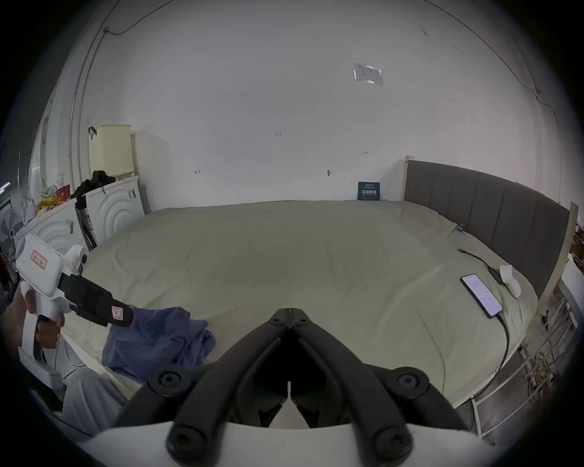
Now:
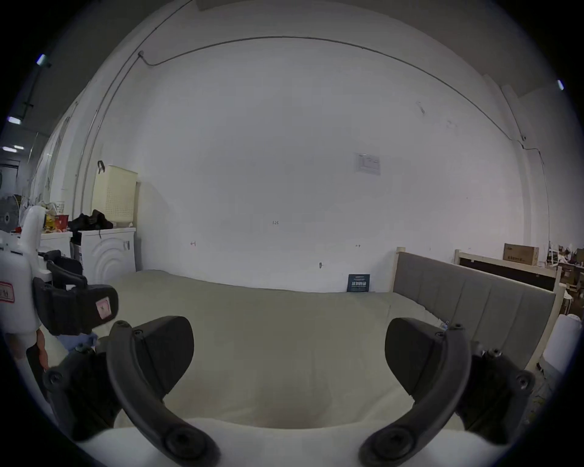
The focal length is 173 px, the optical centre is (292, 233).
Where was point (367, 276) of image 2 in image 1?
[377, 185]
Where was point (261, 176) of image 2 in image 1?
[258, 92]
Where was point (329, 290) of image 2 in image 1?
[339, 198]
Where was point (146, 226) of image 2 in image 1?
[147, 171]
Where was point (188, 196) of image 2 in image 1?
[185, 128]
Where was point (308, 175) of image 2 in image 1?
[306, 86]
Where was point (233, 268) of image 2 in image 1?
[240, 187]
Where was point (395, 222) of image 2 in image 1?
[402, 131]
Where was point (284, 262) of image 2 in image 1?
[291, 173]
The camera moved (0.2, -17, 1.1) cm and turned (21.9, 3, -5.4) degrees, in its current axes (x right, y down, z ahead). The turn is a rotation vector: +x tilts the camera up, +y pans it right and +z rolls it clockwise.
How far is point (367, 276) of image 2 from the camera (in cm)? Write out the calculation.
Match in image 1: (377, 185)
Lens distortion: too large to triangulate
Depth by eye ≈ 122.3 cm
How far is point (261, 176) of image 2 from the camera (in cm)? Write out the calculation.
Match in image 1: (258, 92)
Lens distortion: too large to triangulate
Depth by eye ≈ 120.1 cm
